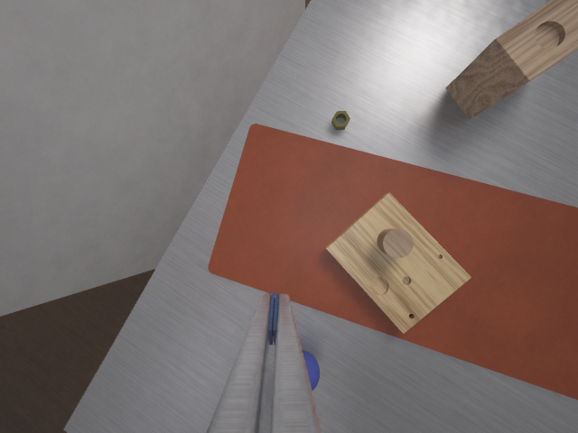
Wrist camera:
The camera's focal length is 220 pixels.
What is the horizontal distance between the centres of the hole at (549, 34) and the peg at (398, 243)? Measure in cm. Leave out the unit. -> 22
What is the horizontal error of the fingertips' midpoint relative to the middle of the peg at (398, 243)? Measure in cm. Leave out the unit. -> 12
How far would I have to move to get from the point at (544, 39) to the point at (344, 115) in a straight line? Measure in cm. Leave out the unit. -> 18
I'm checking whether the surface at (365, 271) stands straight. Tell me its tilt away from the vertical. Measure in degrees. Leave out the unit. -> 90
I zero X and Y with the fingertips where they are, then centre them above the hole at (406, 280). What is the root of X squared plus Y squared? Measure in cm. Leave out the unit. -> 13
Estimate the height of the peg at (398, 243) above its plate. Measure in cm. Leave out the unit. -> 2
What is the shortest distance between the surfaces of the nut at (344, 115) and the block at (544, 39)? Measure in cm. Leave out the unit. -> 12
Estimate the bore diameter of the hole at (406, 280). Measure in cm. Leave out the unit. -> 1
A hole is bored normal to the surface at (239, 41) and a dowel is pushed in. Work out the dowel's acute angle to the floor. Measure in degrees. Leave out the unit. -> 0
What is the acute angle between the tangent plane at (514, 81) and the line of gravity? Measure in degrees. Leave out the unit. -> 0
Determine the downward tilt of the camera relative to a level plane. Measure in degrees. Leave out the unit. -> 84
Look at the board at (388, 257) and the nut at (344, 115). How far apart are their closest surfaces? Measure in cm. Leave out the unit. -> 10
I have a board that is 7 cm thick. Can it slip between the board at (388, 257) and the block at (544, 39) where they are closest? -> Yes.
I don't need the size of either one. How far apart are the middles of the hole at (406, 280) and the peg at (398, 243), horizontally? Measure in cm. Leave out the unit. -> 5
